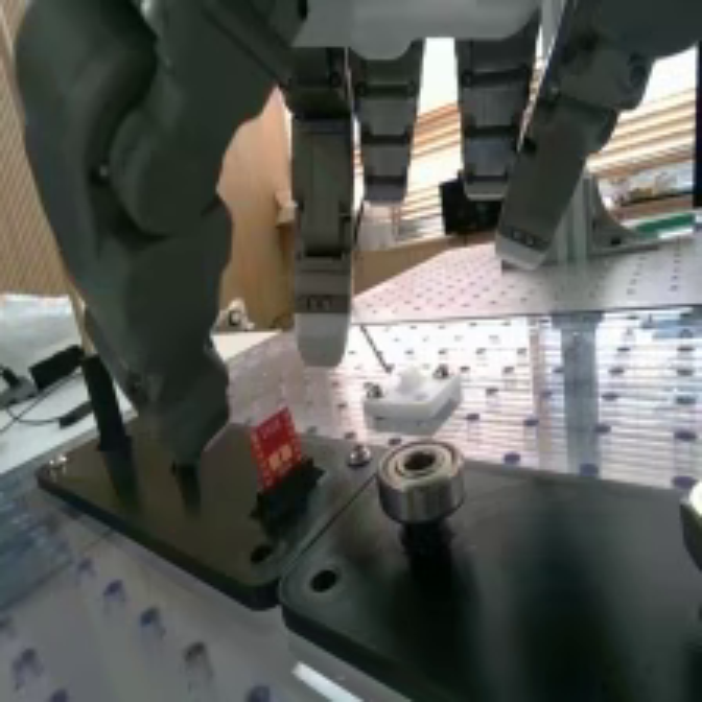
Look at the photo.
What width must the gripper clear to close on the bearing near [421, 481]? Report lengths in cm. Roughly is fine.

2 cm

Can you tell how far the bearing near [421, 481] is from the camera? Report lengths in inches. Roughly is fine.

4 in

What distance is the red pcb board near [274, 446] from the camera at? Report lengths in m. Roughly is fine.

0.15 m

